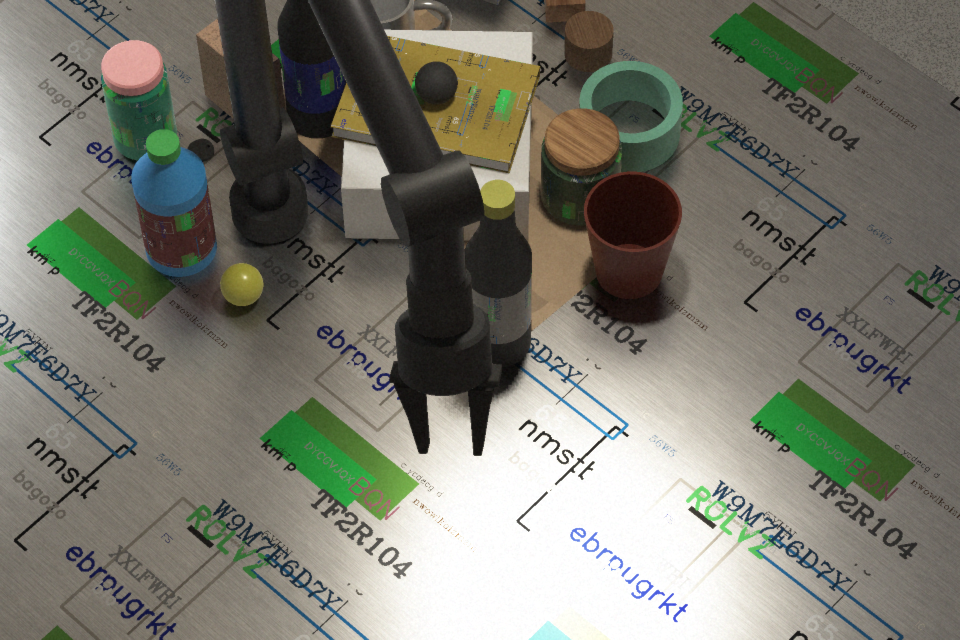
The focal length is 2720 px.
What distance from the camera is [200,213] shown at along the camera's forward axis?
2489 millimetres

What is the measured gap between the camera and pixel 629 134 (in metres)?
2.577

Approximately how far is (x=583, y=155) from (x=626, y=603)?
424mm

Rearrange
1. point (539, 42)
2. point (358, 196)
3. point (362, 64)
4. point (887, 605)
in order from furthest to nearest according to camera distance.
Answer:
point (539, 42) > point (358, 196) > point (887, 605) > point (362, 64)

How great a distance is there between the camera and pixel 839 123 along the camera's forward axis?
2641 millimetres

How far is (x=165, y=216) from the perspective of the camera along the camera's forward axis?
246.9 centimetres

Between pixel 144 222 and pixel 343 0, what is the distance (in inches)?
21.51

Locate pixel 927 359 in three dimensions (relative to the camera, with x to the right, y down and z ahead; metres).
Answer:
(0.410, 0.036, 2.494)

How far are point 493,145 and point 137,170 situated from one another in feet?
1.071

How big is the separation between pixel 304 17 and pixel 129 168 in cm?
25.1

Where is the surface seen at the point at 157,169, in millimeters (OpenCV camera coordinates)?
(-289, -135, 2442)

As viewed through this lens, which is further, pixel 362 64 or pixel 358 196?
pixel 358 196

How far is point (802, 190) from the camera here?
8.526 ft

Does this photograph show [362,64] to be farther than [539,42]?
No

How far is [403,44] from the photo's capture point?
2575mm

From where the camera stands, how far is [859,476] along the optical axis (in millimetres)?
2428

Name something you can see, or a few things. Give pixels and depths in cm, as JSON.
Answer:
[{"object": "bottle", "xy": [502, 274], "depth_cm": 237.2}]

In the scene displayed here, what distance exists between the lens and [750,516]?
2.407 m
